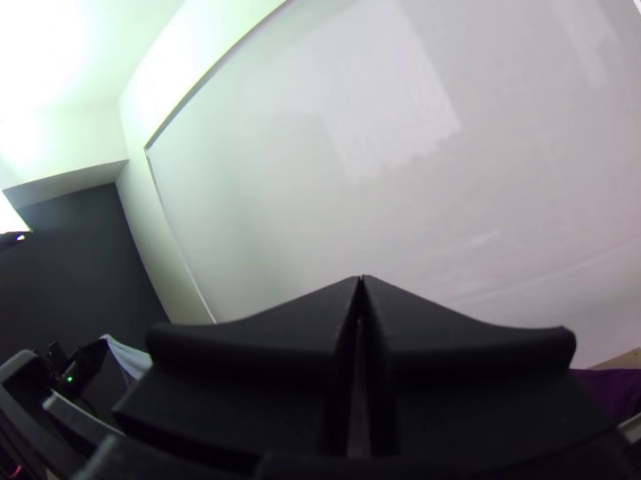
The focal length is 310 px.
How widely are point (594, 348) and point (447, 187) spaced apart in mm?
671

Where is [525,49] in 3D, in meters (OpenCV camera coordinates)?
(0.446, -0.417, 0.463)

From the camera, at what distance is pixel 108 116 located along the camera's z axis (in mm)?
1277

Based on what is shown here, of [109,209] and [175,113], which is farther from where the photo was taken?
[109,209]

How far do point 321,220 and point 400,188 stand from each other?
253 millimetres

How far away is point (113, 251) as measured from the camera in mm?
1539

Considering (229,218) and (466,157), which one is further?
(229,218)

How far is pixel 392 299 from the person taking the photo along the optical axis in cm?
7.1

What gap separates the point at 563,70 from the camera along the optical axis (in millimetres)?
433

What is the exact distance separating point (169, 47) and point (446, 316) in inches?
55.97

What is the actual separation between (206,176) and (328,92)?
58.7 centimetres

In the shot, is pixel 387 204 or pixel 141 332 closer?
pixel 387 204

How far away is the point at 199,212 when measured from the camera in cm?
117.1

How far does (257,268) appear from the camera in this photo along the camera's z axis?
3.566 ft

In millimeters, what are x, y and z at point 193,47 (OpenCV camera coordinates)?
(-518, -708, 928)

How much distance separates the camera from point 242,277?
1151mm

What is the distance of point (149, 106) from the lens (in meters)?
1.17

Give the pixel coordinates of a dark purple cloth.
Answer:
(613, 390)
